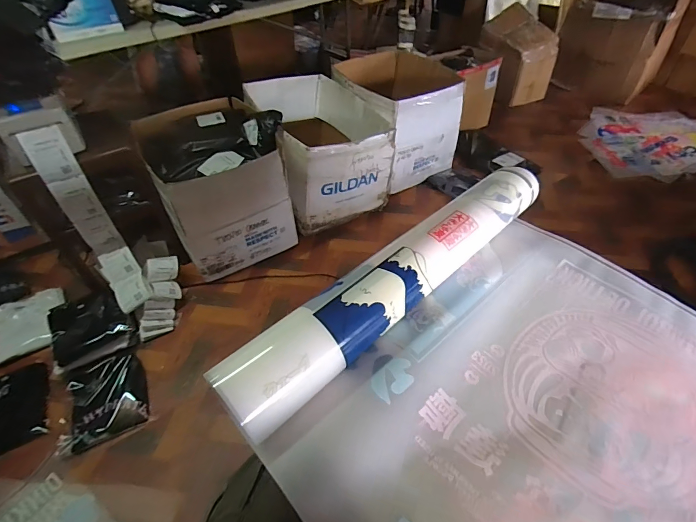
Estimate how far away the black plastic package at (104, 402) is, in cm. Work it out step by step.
Edges: (57, 444), (149, 404)
Actual size ≈ 30.0 cm
Size in the image = √((149 − 57)² + (444 − 404)²) = 100 px
Focal length ≈ 370 px
Depth = focal length × actual size ÷ size in the image = 370 × 30.0 ÷ 100 = 111.0 cm
